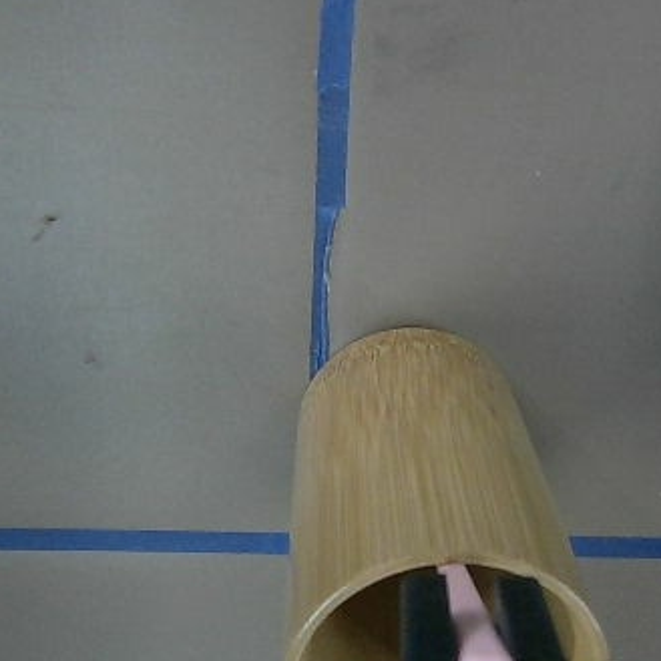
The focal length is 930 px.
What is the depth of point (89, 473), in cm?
34.9
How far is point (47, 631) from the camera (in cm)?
37.6
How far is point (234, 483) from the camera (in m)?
0.354
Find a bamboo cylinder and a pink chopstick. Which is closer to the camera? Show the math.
Bamboo cylinder: pixel (410, 479), depth: about 24.5 cm
Pink chopstick: pixel (475, 655), depth: about 14.0 cm
Depths: 14.0 < 24.5
Closer to the camera: pink chopstick
